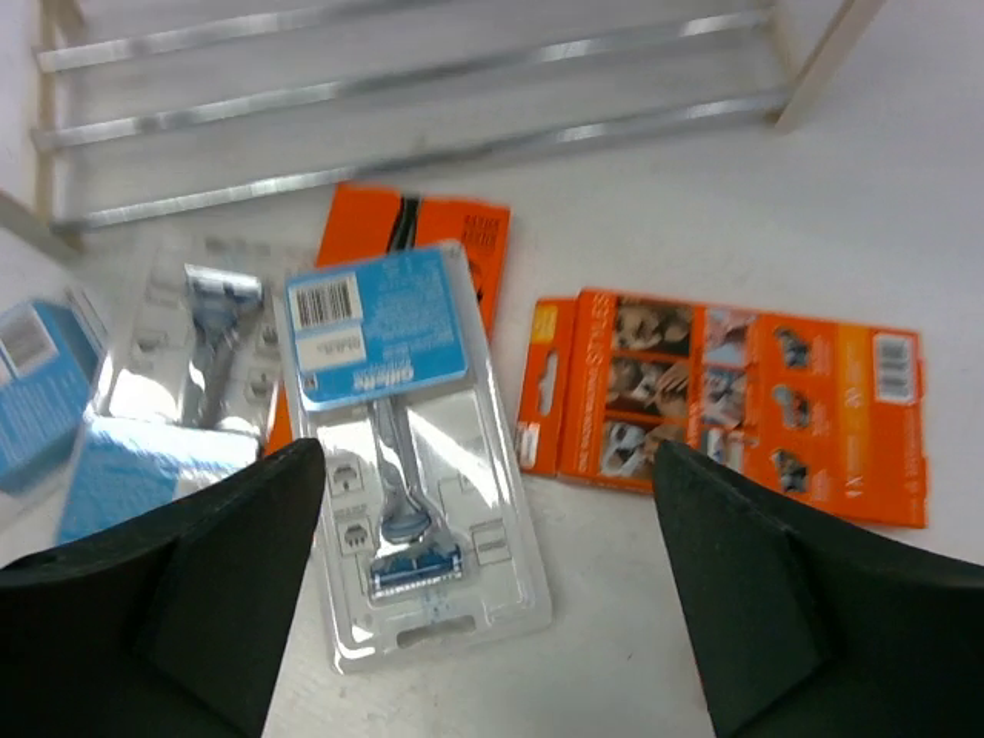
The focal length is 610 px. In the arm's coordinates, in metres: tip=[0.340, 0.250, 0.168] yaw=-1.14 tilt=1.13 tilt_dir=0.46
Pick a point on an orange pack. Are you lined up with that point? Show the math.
Orange pack: pixel (804, 403)
Where the gripper would land if lowered straight down: (500, 486)
Error right in the picture ~ 0.149 m
Error up in the picture ~ 0.039 m
Picture right, in the arm's axes = (cos(yaw), sin(yaw)) = (cos(-1.14), sin(-1.14)) = (0.418, -0.909)
Picture up, in the arm's axes = (-sin(yaw), cos(yaw)) = (0.909, 0.418)
Move = error right * picture right + error up * picture up = 0.149 * (0.418, -0.909) + 0.039 * (0.909, 0.418) = (0.098, -0.119) m
New position = tip + move = (0.340, 0.250) + (0.098, -0.119) = (0.438, 0.131) m
Length of the move = sqrt(0.098**2 + (-0.119)**2) = 0.154 m
Lined up (within 0.02 m)? 0.154 >= 0.02, so no
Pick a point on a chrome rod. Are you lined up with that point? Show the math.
Chrome rod: pixel (651, 122)
Where the gripper would land if lowered straight down: (500, 486)
Error right in the picture ~ 0.092 m
Error up in the picture ~ 0.221 m
Picture right, in the arm's axes = (cos(yaw), sin(yaw)) = (cos(-1.14), sin(-1.14)) = (0.418, -0.909)
Picture up, in the arm's axes = (-sin(yaw), cos(yaw)) = (0.909, 0.418)
Move = error right * picture right + error up * picture up = 0.092 * (0.418, -0.909) + 0.221 * (0.909, 0.418) = (0.239, 0.009) m
New position = tip + move = (0.340, 0.250) + (0.239, 0.009) = (0.579, 0.259) m
Length of the move = sqrt(0.239**2 + 0.009**2) = 0.239 m
Lined up (within 0.02 m)? 0.239 >= 0.02, so no
